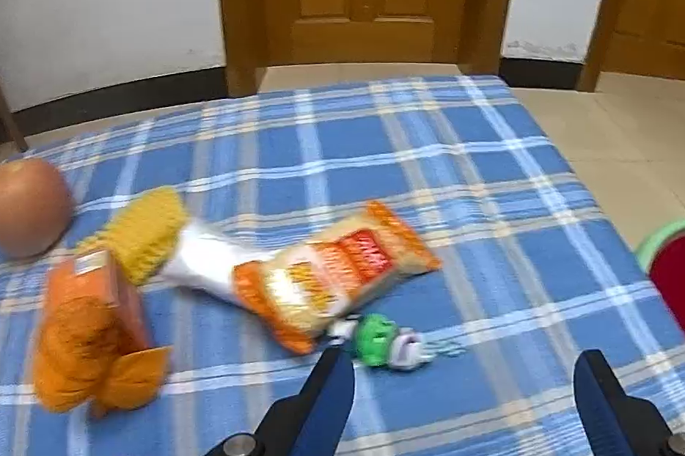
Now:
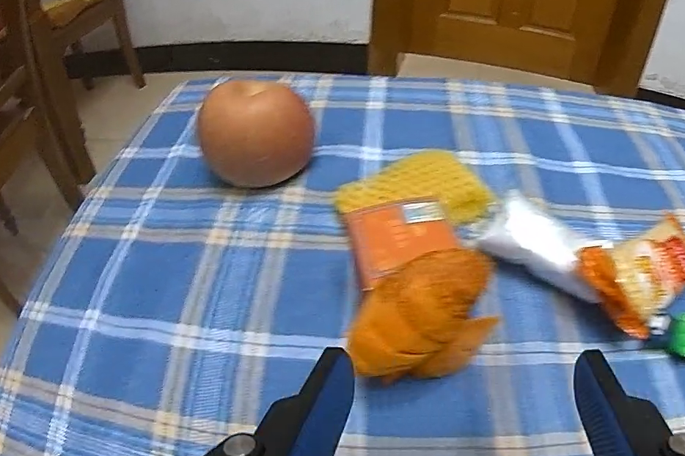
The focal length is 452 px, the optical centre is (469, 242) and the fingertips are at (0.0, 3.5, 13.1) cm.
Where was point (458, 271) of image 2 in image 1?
[73, 318]
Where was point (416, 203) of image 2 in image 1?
[89, 254]
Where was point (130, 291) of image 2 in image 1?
out of view
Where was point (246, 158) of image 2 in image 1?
[13, 234]
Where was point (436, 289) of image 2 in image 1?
[60, 337]
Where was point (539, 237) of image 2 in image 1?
[208, 260]
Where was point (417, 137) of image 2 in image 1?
[160, 175]
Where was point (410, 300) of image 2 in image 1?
[49, 349]
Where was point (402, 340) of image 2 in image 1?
[57, 382]
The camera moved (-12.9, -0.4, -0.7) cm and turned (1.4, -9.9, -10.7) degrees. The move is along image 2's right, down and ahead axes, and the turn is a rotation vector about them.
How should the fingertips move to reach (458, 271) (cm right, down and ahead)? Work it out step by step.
Same point in image 1: (73, 318)
Lens distortion: too large to triangulate
Depth by eye ≈ 15.6 cm
Right of the camera = (x − centre x) × depth ÷ focal length = (458 − 469) × 15.6 ÷ 452 = -0.4 cm
Down from the camera = (y − centre y) × depth ÷ focal length = (271 − 242) × 15.6 ÷ 452 = 1.0 cm
Offset = (right, down, depth) − fingertips = (-0.4, 1.0, 15.6) − (0.0, 3.5, 13.1) = (-0.4, -2.5, 2.5) cm
Between the fingers? no
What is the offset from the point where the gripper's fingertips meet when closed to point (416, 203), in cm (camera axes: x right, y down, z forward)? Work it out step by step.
Same point in image 1: (89, 254)
Lens distortion: too large to triangulate
Depth by eye ≈ 19.7 cm
Right of the camera = (x − centre x) × depth ÷ focal length = (416 − 469) × 19.7 ÷ 452 = -2.3 cm
Down from the camera = (y − centre y) × depth ÷ focal length = (203 − 242) × 19.7 ÷ 452 = -1.7 cm
Offset = (right, down, depth) − fingertips = (-2.3, -1.7, 19.7) − (0.0, 3.5, 13.1) = (-2.3, -5.2, 6.6) cm
Between the fingers? no
